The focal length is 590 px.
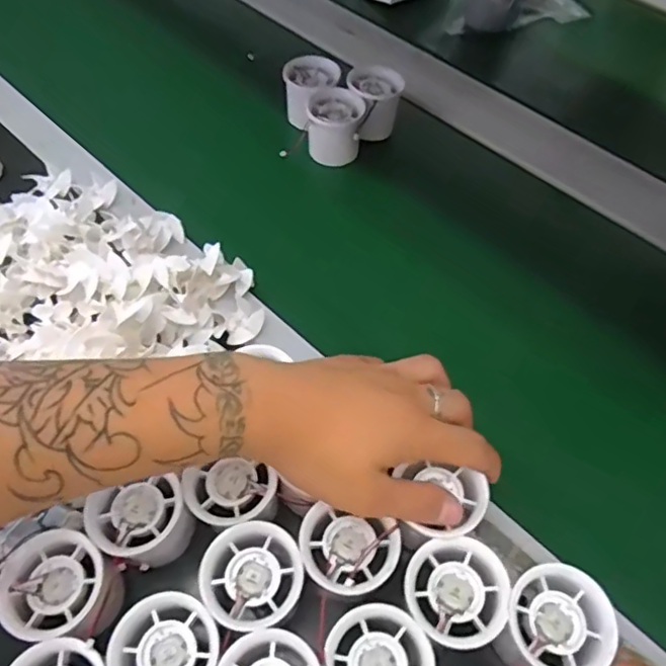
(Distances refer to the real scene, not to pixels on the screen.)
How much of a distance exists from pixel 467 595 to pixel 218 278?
11.77 inches

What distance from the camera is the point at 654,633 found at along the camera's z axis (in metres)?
0.58

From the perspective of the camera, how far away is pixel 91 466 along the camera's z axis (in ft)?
0.90

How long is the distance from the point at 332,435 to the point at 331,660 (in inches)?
4.63

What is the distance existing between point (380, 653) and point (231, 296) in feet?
0.92

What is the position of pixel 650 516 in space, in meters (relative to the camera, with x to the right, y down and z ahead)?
(0.349, 0.202, 0.648)

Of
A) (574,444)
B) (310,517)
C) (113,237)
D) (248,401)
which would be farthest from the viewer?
(574,444)

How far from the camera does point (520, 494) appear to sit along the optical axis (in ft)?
2.36

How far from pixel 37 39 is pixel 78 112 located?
173 millimetres

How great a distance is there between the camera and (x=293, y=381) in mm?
321

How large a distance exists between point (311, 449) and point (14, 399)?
14.1 cm

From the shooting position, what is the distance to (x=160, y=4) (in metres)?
1.46

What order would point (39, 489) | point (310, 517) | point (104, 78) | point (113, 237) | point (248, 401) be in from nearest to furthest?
point (39, 489), point (248, 401), point (310, 517), point (113, 237), point (104, 78)

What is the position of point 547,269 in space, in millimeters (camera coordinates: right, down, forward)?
(277, -82, 764)

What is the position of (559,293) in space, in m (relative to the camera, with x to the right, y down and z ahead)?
(0.292, -0.052, 0.760)

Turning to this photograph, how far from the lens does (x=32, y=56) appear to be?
1327 mm

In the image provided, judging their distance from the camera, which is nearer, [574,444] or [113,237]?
[113,237]

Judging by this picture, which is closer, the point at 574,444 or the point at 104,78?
the point at 574,444

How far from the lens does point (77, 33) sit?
1.36 m

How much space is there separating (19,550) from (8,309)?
7.84 inches

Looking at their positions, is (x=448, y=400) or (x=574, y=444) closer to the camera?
(x=448, y=400)

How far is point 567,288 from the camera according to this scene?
2.485 ft

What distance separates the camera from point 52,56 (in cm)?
134.8
